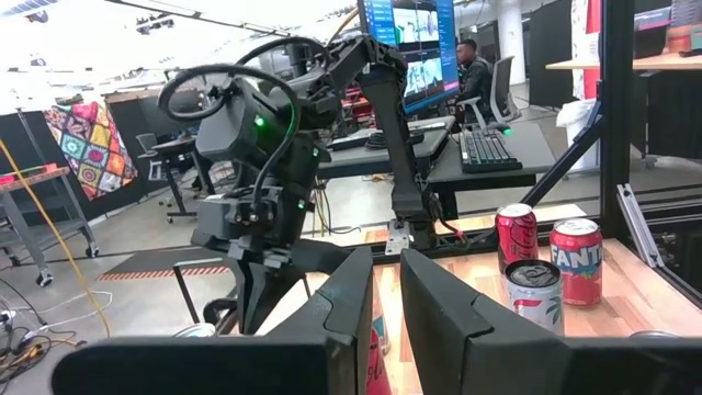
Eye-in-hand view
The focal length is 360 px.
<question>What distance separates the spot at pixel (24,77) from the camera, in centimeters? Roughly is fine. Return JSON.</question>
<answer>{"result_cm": 434}</answer>
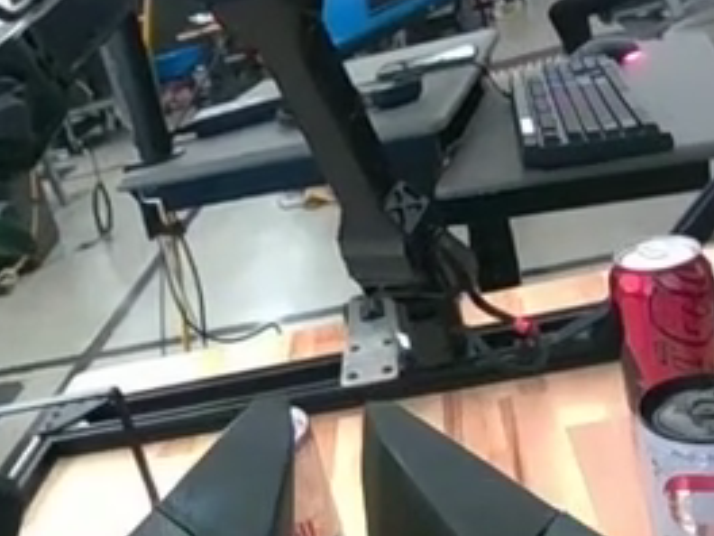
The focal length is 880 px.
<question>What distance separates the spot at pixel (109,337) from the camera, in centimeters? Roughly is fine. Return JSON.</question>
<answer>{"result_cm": 332}</answer>
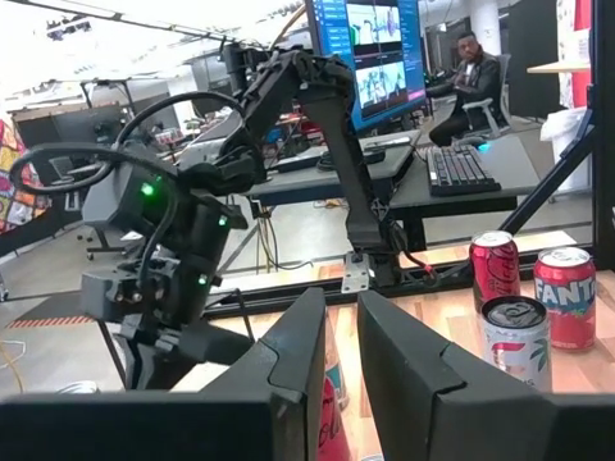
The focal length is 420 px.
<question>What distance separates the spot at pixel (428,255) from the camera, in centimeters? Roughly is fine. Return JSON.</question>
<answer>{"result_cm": 84}</answer>
